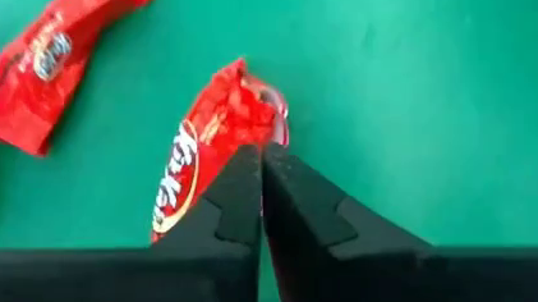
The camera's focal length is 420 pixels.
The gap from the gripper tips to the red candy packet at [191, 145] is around 1.1 inches.
